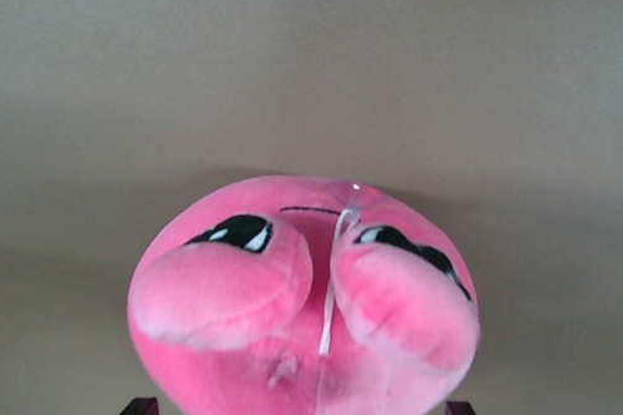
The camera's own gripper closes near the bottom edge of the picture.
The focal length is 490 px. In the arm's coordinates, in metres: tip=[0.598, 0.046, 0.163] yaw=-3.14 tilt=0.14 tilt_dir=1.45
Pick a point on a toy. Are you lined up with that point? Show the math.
Toy: at (349, 352)
Where the gripper would land: (312, 369)
Gap right in the image ≈ 0.015 m
Gap up in the image ≈ 0.007 m
Image right, in the arm's axes = (cos(yaw), sin(yaw)) = (cos(-3.14), sin(-3.14)) = (-1.000, -0.002)
Image up, in the arm's axes = (-sin(yaw), cos(yaw)) = (0.002, -1.000)
Move = gap right × image right + gap up × image up = 0.015 × (-1.000, -0.002) + 0.007 × (0.002, -1.000) = (-0.015, -0.007) m
Target = tip + move = (0.598, 0.046) + (-0.015, -0.007) = (0.583, 0.039) m
Distance to move = √((-0.015)² + (-0.007)²) = 0.017 m
Lined up (within 0.02 m)? 0.017 < 0.02, so yes
